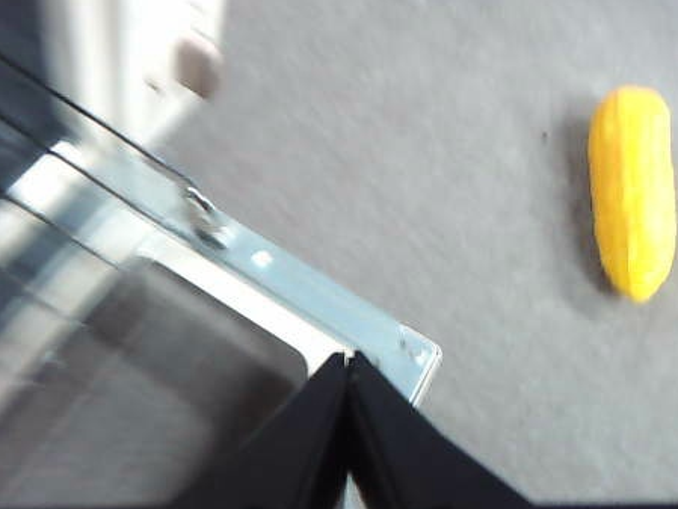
Operator: Fingertips: closer than 60 centimetres to the yellow toy vegetable seen at column 633, row 191? Return a boolean.
Robot: True
